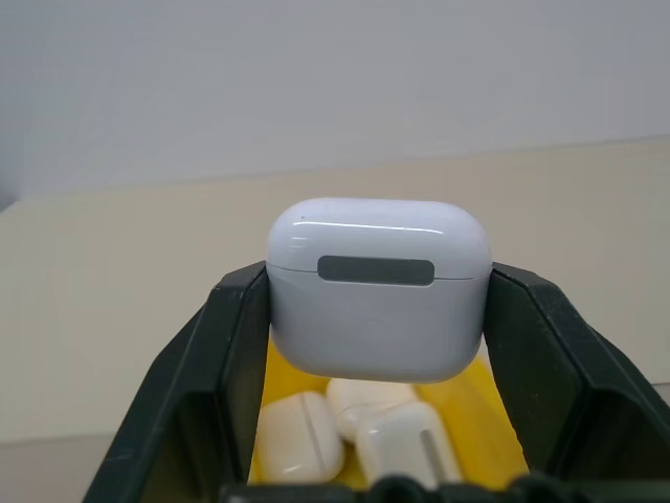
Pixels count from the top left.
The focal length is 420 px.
> State how much farther from the camera the closed white case at pixel (377, 288) is than the spot at pixel (598, 439). (in centimeters) Reply in plain English.
The range offset of the closed white case at pixel (377, 288) beyond the spot at pixel (598, 439) is 2.6 centimeters.
> the spot at pixel (344, 299) further than 5.7 centimeters from cam
Write 1 for yes and 0 for no.
1
> Is the spot at pixel (383, 465) farther from the camera than the spot at pixel (243, 436)? Write 1 for yes and 0 for no.
1
